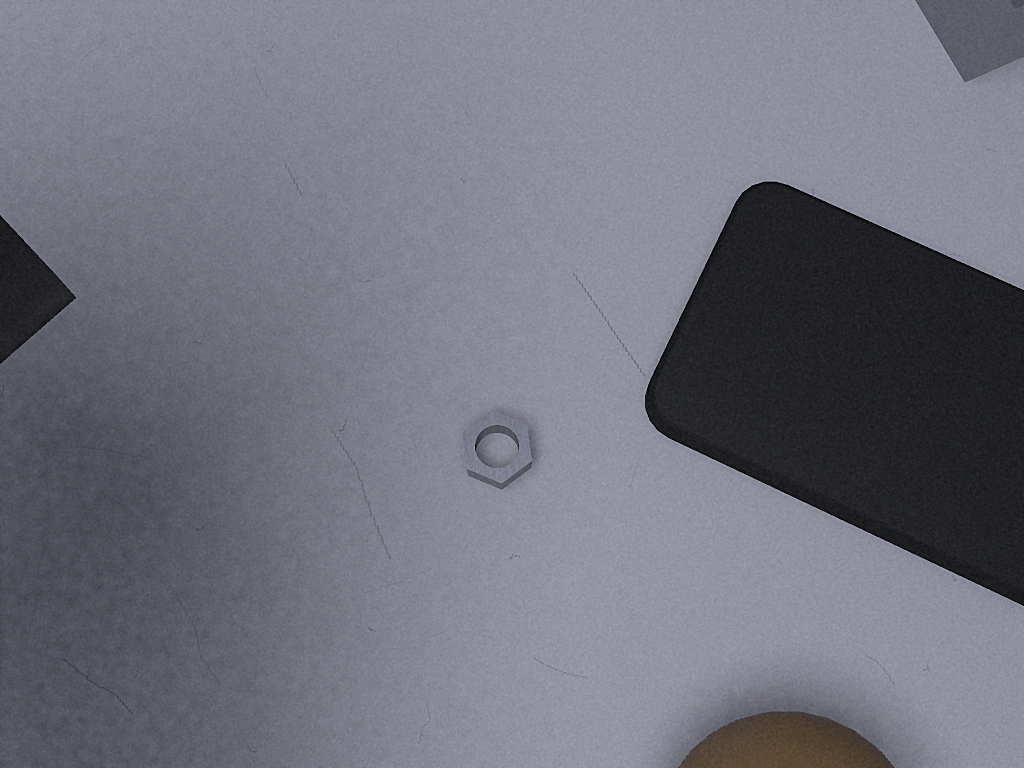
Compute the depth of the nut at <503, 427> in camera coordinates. Roughly 34.4 cm
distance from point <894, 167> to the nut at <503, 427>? Roughly 12.7 cm
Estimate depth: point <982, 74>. Roughly 37.7 cm
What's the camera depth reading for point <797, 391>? Roughly 34.5 cm
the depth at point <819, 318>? Roughly 35.0 cm
